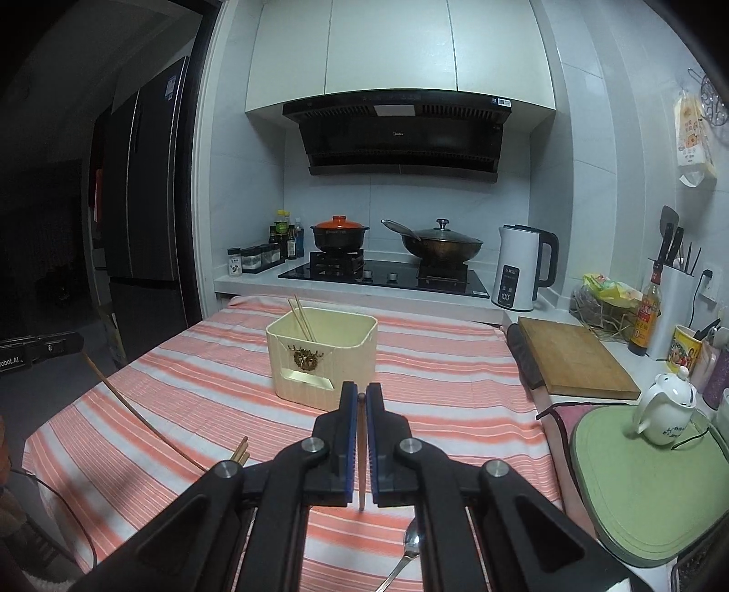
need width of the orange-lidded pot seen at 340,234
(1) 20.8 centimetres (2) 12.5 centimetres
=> 1
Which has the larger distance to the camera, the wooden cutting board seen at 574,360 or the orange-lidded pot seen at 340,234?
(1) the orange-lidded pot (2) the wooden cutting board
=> 1
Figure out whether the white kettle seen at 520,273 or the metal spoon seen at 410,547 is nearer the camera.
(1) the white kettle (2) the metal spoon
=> 2
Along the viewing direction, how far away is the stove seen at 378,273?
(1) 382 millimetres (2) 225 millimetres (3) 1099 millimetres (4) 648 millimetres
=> 3
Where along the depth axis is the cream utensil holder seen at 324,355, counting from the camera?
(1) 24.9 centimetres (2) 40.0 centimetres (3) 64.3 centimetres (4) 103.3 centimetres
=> 2
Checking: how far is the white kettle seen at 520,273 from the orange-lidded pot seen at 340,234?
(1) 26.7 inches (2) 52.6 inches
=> 1
